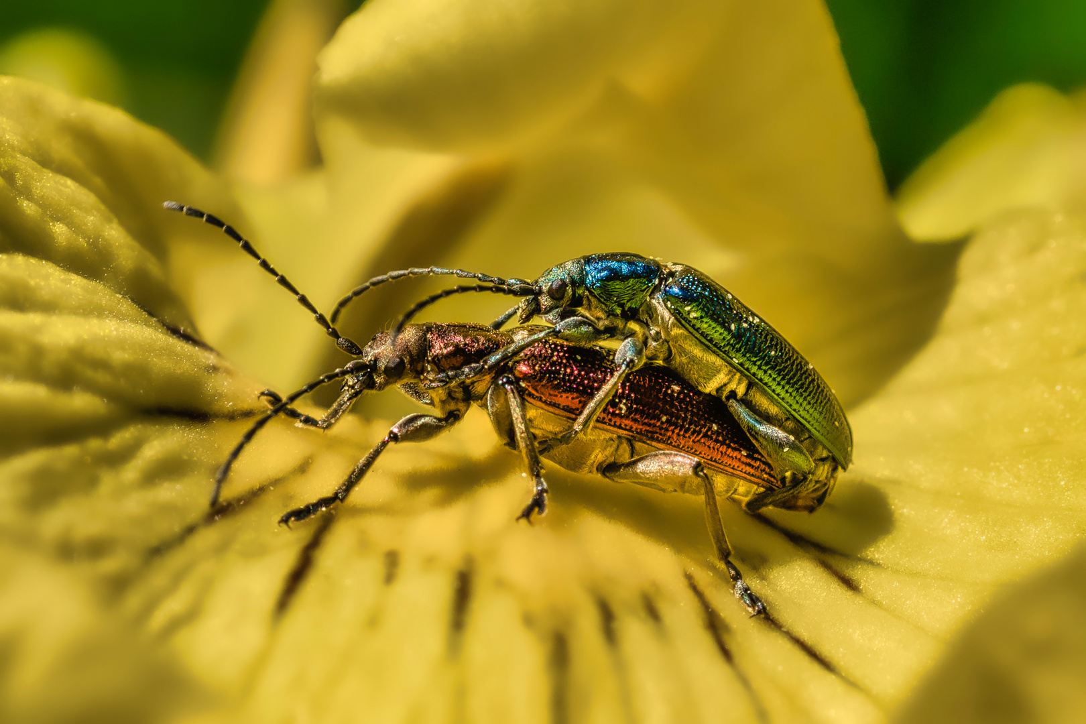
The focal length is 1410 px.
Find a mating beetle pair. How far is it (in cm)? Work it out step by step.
Pixel: (643, 332)
Edges: (171, 208), (844, 419)
Apparent size = √((844 − 171)² + (419 − 208)²) = 705 px
Real size ≈ 1.3 cm
Depth = focal length × real size / apparent size = 1410 × 1.3 / 705 = 2.6 cm
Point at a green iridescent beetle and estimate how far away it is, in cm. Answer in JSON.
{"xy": [690, 348], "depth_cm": 2.7}
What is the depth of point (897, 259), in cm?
3.1
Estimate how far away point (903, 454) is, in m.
0.028
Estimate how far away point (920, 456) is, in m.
0.027
